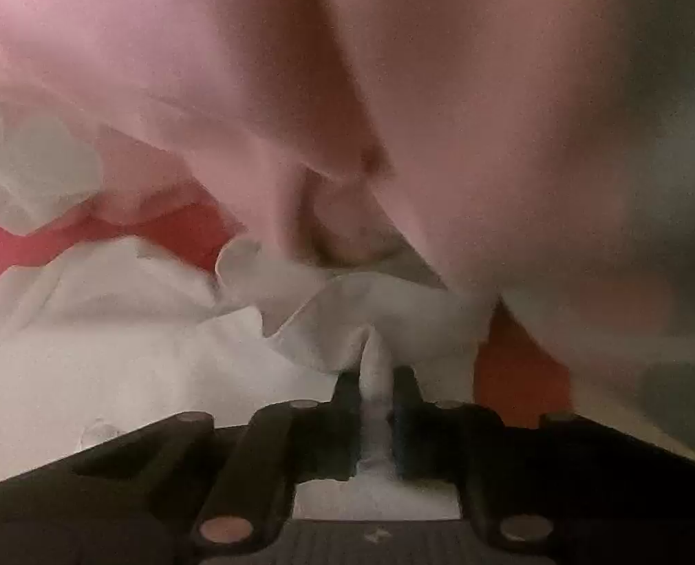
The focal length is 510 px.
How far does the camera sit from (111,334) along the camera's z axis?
16.7 centimetres

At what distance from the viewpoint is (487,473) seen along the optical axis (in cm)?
6.9

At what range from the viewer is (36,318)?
183 millimetres

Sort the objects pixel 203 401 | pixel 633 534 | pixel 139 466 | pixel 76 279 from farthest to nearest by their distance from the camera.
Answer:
pixel 76 279 > pixel 203 401 > pixel 139 466 > pixel 633 534

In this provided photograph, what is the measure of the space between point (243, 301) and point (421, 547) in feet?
0.357

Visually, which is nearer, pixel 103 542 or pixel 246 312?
pixel 103 542

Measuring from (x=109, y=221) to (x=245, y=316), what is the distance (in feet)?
0.340

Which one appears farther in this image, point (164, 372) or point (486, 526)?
point (164, 372)

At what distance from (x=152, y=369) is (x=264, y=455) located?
0.310ft

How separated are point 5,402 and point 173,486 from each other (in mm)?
154

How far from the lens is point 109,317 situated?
0.171 m

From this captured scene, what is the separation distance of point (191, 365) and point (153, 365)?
16mm

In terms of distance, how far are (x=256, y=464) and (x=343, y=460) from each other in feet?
0.092

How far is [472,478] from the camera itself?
0.225 ft

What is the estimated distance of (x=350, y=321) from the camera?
137 mm

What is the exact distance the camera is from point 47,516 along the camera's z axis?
53mm

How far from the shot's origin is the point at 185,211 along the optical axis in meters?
0.204

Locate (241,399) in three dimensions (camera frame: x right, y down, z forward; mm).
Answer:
(-30, 33, 142)

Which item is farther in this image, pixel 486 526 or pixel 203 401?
pixel 203 401

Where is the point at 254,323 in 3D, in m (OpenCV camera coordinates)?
(-0.028, 0.012, 0.150)

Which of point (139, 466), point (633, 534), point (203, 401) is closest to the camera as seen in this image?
point (633, 534)

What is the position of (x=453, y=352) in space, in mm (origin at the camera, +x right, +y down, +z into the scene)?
(28, 19, 136)

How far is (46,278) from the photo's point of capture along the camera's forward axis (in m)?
0.194
